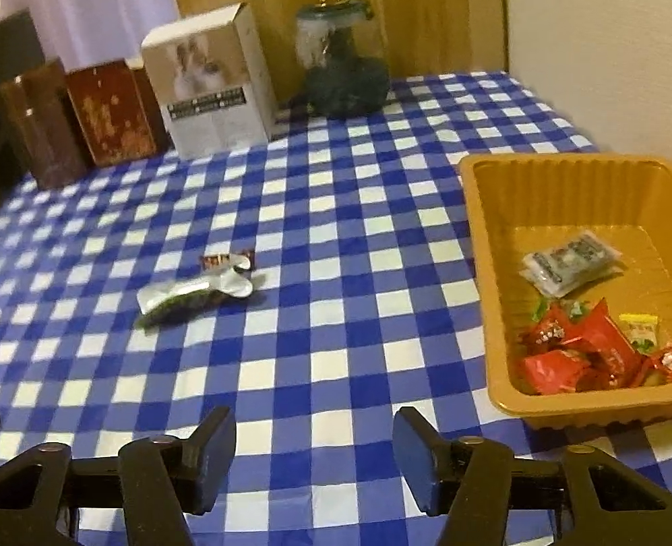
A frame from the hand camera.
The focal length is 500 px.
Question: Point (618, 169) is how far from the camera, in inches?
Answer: 16.2

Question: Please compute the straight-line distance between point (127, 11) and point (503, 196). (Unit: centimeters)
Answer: 147.8

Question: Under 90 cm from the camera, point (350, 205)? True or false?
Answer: True.

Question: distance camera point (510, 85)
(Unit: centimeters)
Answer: 72.1

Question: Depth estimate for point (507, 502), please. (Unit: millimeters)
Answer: 71

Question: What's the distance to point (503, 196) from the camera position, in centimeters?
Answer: 44.3

